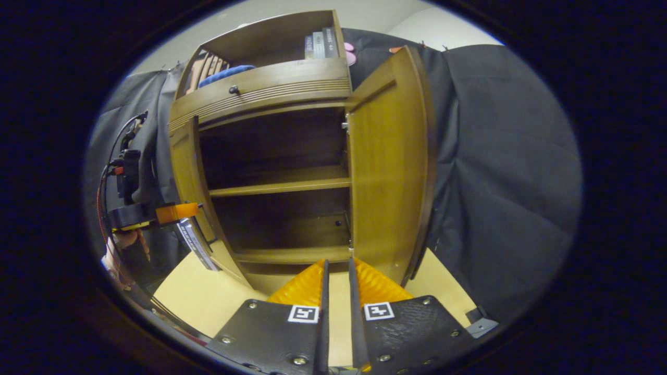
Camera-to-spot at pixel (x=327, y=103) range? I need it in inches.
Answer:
The depth of the spot at pixel (x=327, y=103) is 12.1 in.
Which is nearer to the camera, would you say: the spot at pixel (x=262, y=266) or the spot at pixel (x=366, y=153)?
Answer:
The nearer to the camera, of the spot at pixel (x=262, y=266) and the spot at pixel (x=366, y=153), is the spot at pixel (x=366, y=153).
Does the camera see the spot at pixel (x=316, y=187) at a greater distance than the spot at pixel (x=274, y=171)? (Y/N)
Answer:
N.
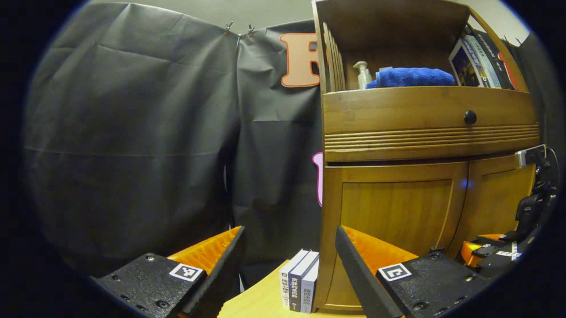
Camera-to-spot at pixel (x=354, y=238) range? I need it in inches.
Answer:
The depth of the spot at pixel (x=354, y=238) is 4.9 in.
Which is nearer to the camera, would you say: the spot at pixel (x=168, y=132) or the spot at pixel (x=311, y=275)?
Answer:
The nearer to the camera, of the spot at pixel (x=168, y=132) and the spot at pixel (x=311, y=275), is the spot at pixel (x=311, y=275).
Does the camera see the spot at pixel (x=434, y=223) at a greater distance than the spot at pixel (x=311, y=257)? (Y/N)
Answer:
N.
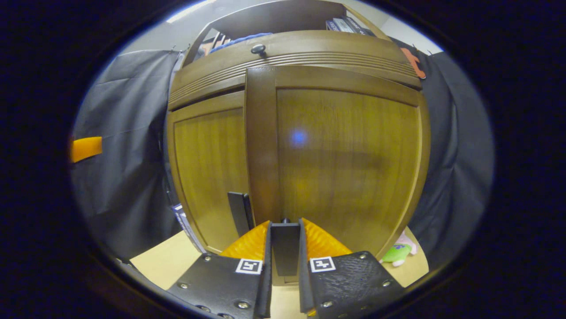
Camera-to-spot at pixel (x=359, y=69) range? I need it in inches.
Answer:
The depth of the spot at pixel (x=359, y=69) is 5.1 in.
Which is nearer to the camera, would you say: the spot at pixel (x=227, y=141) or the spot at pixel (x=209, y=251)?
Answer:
The nearer to the camera, of the spot at pixel (x=227, y=141) and the spot at pixel (x=209, y=251), is the spot at pixel (x=227, y=141).
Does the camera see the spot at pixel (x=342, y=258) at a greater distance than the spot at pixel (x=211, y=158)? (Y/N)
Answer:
N.
